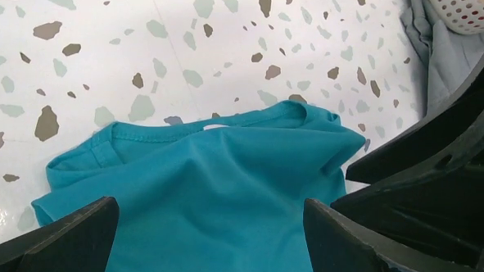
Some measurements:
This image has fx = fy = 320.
**Question:** how far to the grey cloth at (448, 53) from the fingertips
Tell me briefly.
**Answer:** Estimated at 37.2 cm.

**Question:** Measured only along the gripper's pointing direction, how far away from the fingertips is the teal t-shirt at (210, 264)? Tell me briefly.
**Answer:** Looks like 1.3 cm.

